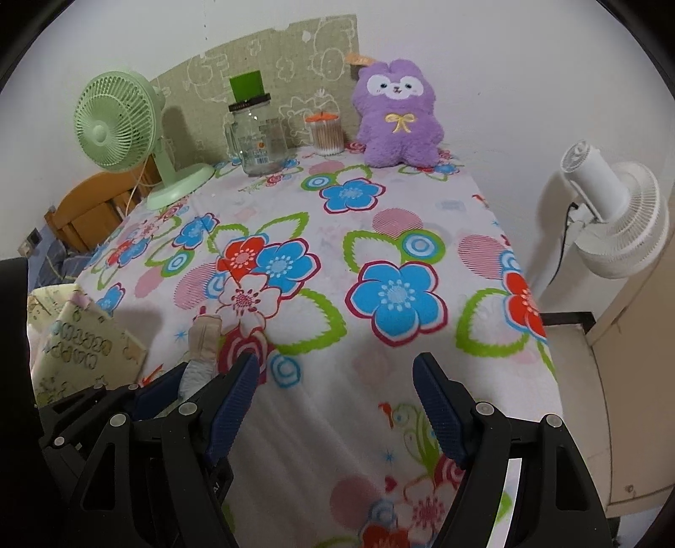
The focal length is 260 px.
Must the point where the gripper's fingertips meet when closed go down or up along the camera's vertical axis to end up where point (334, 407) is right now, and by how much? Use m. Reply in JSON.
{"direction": "down", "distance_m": 0.038}

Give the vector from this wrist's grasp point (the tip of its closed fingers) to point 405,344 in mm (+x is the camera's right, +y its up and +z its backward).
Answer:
(48, -2, -45)

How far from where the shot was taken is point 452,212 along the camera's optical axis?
26.9 centimetres

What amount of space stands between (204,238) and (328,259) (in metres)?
0.179

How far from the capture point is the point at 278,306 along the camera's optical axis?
0.212m

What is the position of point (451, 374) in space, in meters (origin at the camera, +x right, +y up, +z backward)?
(0.077, -0.057, -0.153)

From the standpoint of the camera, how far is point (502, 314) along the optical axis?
0.175m

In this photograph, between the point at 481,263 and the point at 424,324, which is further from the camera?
the point at 481,263

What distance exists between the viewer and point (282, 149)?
0.398m

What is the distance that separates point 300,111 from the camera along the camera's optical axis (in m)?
0.435

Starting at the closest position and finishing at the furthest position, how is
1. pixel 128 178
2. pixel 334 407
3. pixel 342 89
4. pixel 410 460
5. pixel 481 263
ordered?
pixel 410 460
pixel 334 407
pixel 481 263
pixel 342 89
pixel 128 178

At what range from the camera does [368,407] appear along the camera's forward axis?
5.85 inches

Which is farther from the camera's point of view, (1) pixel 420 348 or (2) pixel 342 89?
(2) pixel 342 89

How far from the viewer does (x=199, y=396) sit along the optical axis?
0.260 ft

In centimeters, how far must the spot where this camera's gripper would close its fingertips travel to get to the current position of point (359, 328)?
6.1

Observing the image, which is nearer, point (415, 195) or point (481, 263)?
point (481, 263)

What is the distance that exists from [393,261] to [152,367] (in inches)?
9.42

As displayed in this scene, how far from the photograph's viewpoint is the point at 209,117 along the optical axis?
44.3cm

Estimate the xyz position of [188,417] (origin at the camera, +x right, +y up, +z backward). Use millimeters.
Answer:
(-48, -42, -67)

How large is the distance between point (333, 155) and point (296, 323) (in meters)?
0.352

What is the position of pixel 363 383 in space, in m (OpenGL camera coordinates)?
(0.018, -0.061, -0.159)

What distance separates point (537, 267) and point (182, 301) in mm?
891

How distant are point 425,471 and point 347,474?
0.045 metres

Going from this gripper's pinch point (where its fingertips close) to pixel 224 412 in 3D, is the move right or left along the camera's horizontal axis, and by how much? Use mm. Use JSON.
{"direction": "left", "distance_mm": 39}

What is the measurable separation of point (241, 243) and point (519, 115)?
0.584 meters

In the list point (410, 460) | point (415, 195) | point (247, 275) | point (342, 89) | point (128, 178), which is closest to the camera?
point (410, 460)

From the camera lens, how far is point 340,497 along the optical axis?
11.3 centimetres
